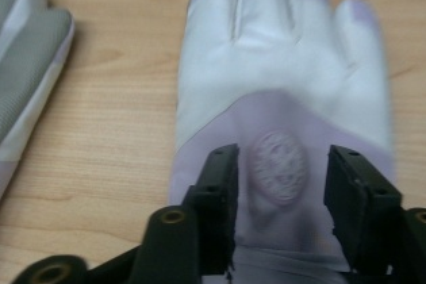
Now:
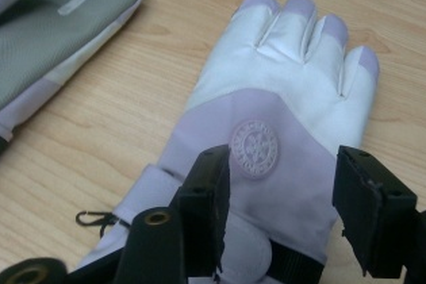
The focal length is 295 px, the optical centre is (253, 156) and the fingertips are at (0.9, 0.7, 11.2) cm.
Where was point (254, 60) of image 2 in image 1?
[238, 56]
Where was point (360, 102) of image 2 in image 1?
[373, 65]
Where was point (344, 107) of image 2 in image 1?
[359, 77]
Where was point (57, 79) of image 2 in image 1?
[9, 155]
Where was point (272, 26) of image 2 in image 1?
[240, 8]
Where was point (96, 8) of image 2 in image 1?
[24, 54]
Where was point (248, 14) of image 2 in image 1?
[206, 2]
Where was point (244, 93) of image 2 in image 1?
[244, 103]
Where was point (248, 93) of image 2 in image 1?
[248, 102]
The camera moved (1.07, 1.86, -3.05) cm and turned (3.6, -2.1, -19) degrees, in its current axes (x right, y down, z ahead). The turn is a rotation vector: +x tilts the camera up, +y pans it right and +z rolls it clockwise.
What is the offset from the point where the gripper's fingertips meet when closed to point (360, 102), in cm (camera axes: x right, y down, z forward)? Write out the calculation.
Match in image 1: (373, 65)
Lens distortion: small
Corrected for the turn = (373, 65) rotated by (-3.6, 2.1, 19) degrees = (404, 129)
Shift in x = 404 - 360 = 44 px
Pixels from centre = 404 - 253 = 151 px
Depth = (focal length × move right - pixels from centre × move ahead) / shift = (295 × 1.07 - 151 × (-3.05)) / 44 = (315.65 - (-460.55)) / 44 = 776.2 / 44 = 17.6 cm
Right of the camera = (x - centre x) × depth / focal length = (360 - 253) × 17.6 / 295 = 6.4 cm
Down from the camera = (y - centre y) × depth / focal length = (102 - 156) × 17.6 / 295 = -3.2 cm
From the fingertips = (right, down, depth) - fingertips = (6.4, -3.2, 17.6) - (0.9, 0.7, 11.2) = (5.5, -3.9, 6.4) cm
If I closed now, would that point be between the fingertips? no
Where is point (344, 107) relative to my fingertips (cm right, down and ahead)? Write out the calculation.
Match in image 1: (359, 77)
Lens distortion: small
Corrected for the turn = (359, 77) rotated by (-3.6, 2.1, 19) degrees = (387, 136)
Shift in x = 387 - 344 = 43 px
Pixels from centre = 387 - 253 = 134 px
Depth = (focal length × move right - pixels from centre × move ahead) / shift = (295 × 1.07 - 134 × (-3.05)) / 43 = (315.65 - (-408.7)) / 43 = 724.35 / 43 = 16.8 cm
Right of the camera = (x - centre x) × depth / focal length = (344 - 253) × 16.8 / 295 = 5.2 cm
Down from the camera = (y - centre y) × depth / focal length = (107 - 156) × 16.8 / 295 = -2.8 cm
From the fingertips = (right, down, depth) - fingertips = (5.2, -2.8, 16.8) - (0.9, 0.7, 11.2) = (4.3, -3.5, 5.6) cm
If I closed now, would that point be between the fingertips? no
